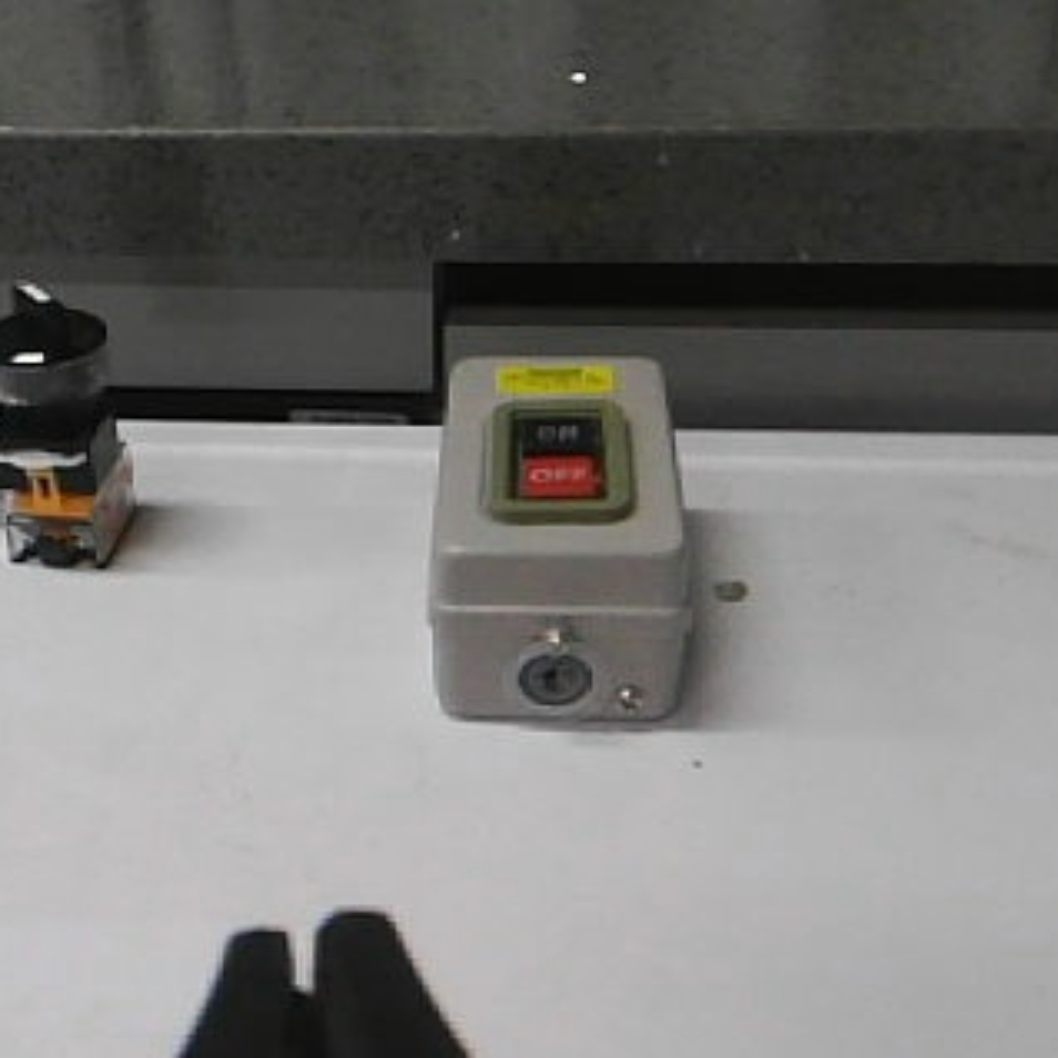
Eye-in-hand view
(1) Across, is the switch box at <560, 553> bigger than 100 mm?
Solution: no
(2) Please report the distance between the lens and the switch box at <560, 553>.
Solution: approx. 0.360 m
